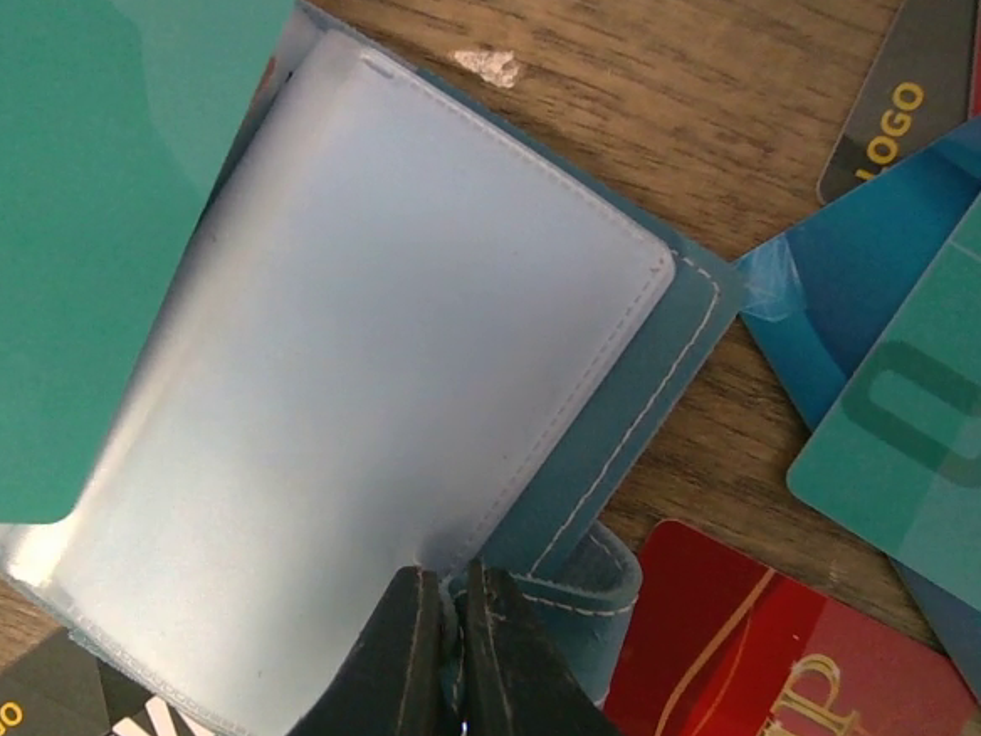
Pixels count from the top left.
If the black card located at (61, 714) tows the teal card located at (889, 464) behind it, which way is the pair heading in the image, right or left?
Answer:
Left
Turn this photo 90° to the right: does the teal card located at (889, 464) end up above or below the black card located at (61, 714)?
Answer:
Below
If the image is read out row by row starting from the top, is the black card located at (61, 714) reached after the teal card located at (889, 464)?
Answer:
Yes
